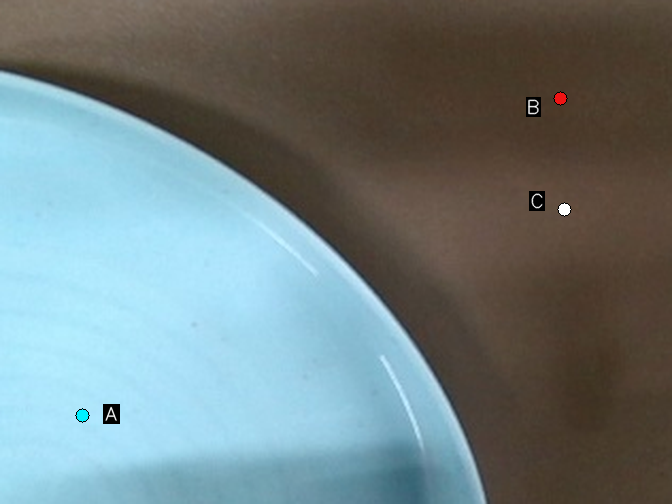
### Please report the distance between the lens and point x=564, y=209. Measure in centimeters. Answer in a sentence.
That's 13.3 cm.

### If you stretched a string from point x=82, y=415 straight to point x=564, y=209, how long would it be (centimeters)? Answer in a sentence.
I'd say 10.0 cm.

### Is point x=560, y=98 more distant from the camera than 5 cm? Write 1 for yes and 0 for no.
1

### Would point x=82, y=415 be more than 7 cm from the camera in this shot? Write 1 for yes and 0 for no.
1

